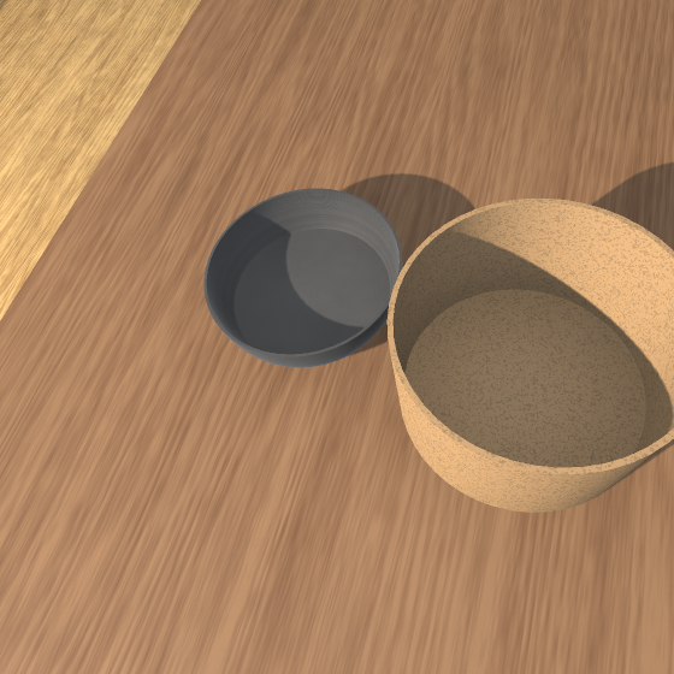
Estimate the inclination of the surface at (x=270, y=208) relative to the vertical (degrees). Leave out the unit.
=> 5
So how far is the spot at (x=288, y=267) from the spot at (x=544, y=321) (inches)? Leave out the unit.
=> 5
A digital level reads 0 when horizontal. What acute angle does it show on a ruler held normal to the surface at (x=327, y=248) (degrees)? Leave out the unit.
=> 90
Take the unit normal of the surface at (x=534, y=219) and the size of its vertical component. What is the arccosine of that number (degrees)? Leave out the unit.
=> 90
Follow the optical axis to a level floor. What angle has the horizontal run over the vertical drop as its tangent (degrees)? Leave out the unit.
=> 29
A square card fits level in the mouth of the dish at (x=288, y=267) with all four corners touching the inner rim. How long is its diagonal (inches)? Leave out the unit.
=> 4
